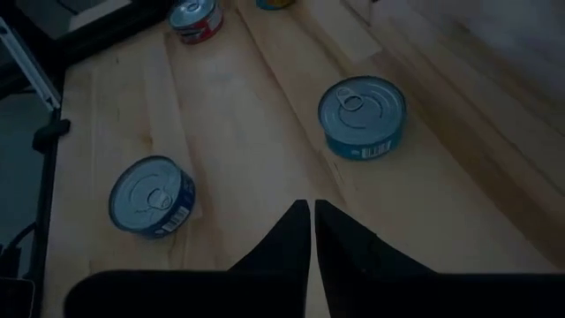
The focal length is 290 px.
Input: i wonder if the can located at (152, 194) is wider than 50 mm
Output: Yes.
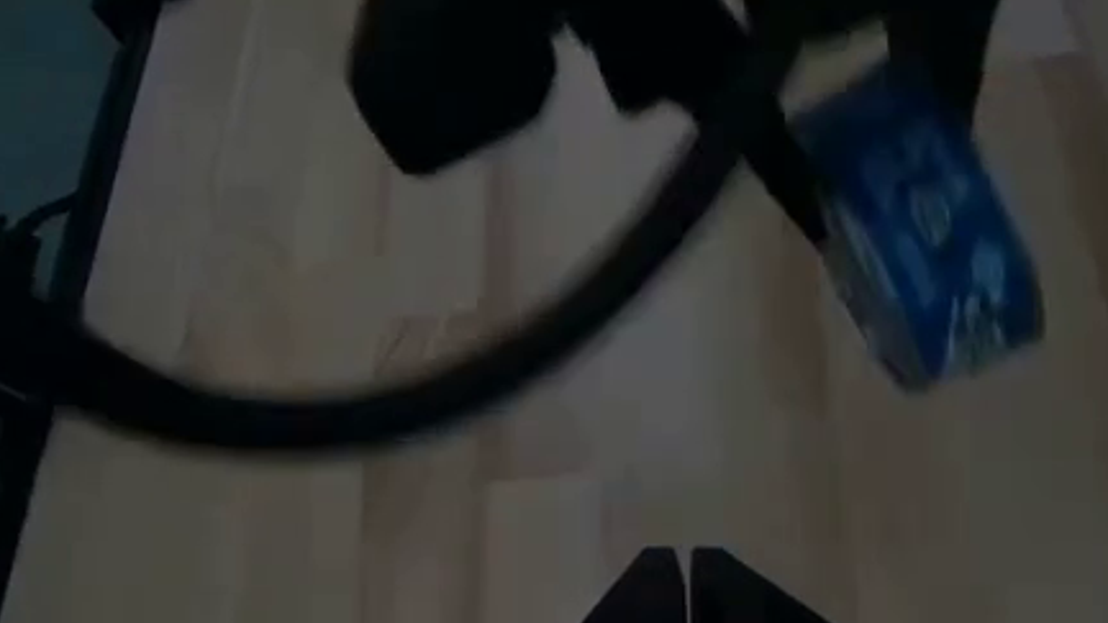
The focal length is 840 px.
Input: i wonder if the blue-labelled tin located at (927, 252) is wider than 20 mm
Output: Yes.
